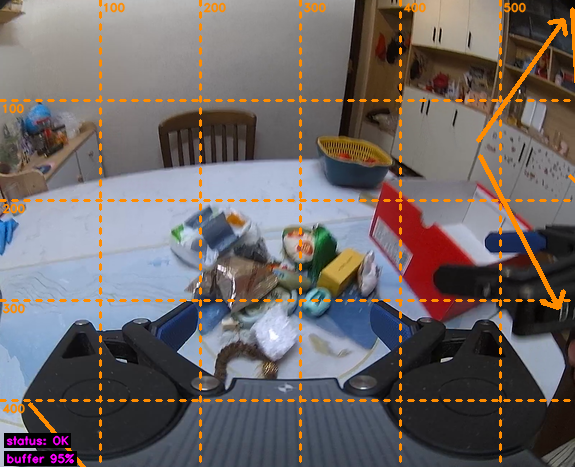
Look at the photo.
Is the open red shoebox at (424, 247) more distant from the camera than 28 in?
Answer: no
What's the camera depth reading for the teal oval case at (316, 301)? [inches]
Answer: roughly 12.8 in
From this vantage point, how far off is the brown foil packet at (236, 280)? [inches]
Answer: roughly 11.6 in
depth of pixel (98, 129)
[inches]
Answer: roughly 38.6 in
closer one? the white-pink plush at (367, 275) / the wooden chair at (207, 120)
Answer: the white-pink plush
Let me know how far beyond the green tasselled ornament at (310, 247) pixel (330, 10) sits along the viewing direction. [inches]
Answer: roughly 24.0 in
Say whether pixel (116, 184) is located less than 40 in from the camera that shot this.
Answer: yes
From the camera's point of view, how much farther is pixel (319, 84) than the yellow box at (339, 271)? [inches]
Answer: roughly 35.6 in
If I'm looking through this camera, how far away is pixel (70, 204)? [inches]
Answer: roughly 19.1 in
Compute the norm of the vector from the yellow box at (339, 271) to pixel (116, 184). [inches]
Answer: roughly 22.1 in
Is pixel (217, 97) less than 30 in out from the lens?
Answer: no
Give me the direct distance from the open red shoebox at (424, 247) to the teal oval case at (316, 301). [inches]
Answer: roughly 6.5 in
